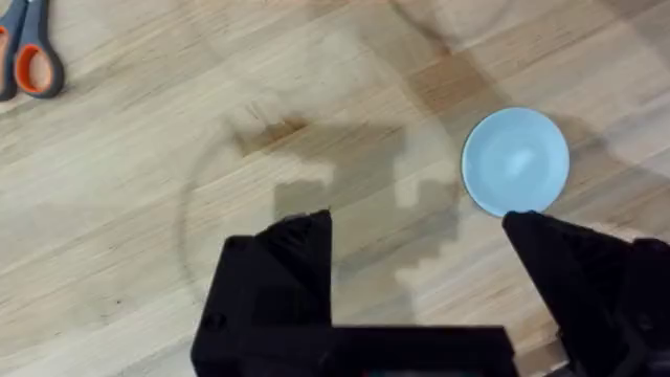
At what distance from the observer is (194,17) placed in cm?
37.2

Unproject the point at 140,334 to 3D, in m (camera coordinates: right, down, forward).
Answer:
(-0.195, 0.145, 0.389)

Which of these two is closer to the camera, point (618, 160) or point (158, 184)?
point (158, 184)

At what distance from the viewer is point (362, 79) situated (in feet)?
1.27

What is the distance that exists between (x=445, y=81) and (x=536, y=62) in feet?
0.32

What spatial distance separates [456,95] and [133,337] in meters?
0.41

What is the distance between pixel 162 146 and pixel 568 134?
420mm

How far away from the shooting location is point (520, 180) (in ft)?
1.31

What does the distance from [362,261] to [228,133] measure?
0.19m

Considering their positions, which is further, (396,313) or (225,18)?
(396,313)

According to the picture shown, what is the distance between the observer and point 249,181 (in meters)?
0.39

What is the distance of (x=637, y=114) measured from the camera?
40.8 centimetres

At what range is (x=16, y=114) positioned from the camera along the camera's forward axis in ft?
1.21

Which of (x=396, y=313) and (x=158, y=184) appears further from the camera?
(x=396, y=313)

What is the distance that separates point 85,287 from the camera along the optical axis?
1.252 feet

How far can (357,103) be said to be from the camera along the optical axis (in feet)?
1.27

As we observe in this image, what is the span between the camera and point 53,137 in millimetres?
371

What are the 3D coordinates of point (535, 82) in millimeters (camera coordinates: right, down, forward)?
(213, -115, 398)

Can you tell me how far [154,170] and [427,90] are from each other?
0.942 ft

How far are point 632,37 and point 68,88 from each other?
22.72 inches

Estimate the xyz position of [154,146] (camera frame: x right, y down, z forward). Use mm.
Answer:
(-176, -46, 377)
